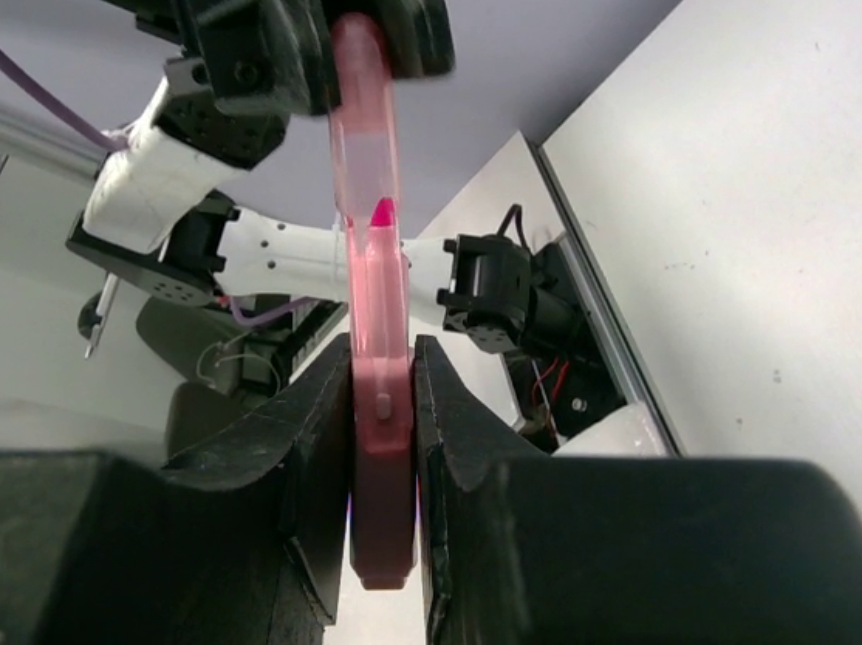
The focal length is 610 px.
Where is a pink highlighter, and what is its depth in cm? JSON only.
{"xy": [362, 133], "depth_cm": 11.6}
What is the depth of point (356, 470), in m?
0.117
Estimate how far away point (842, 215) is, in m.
0.414
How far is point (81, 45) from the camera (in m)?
0.615
